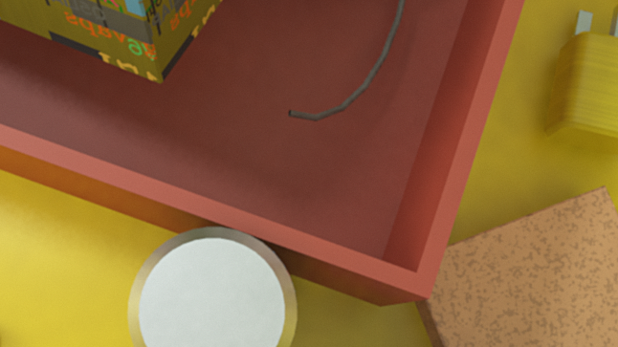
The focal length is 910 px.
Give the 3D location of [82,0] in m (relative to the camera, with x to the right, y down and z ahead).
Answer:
(-0.073, -0.056, 0.288)

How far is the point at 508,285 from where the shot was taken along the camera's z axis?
0.392m

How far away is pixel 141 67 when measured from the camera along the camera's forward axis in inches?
12.02

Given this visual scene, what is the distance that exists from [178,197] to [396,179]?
150 mm

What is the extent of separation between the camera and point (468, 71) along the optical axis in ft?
1.140

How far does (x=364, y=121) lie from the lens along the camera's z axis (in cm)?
42.7

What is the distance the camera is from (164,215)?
0.345m

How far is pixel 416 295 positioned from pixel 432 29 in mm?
175

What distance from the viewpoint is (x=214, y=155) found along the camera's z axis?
1.379 ft

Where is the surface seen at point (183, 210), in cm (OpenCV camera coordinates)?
(-4.2, 1.2, 29.9)

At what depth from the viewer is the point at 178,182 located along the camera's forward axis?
16.43 inches

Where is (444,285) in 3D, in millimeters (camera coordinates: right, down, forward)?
(58, 48, 390)

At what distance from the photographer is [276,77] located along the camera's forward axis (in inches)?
16.86

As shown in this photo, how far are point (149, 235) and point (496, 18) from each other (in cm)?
18.8

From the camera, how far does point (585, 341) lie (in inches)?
15.35
